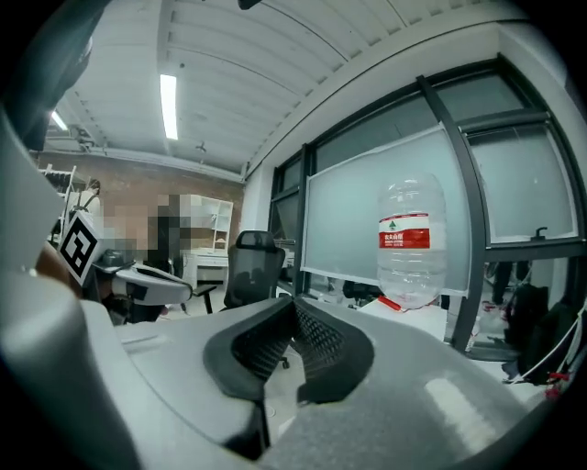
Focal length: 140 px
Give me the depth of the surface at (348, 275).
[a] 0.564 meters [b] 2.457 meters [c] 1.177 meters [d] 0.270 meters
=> c
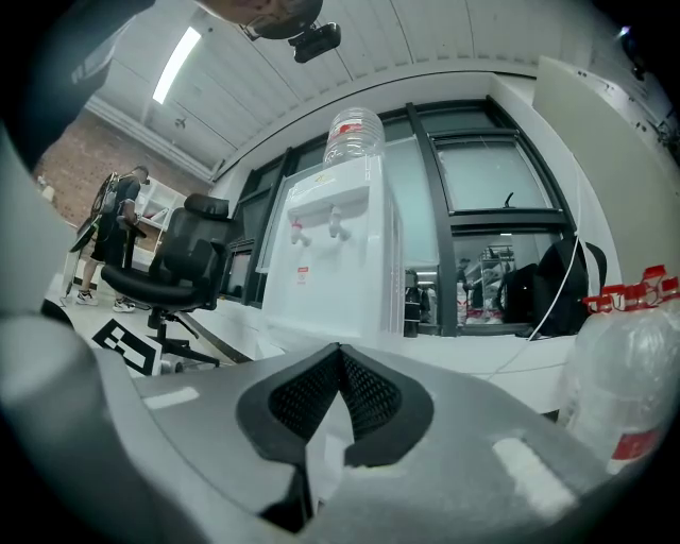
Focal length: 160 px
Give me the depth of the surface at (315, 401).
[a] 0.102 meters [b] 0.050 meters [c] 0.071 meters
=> c
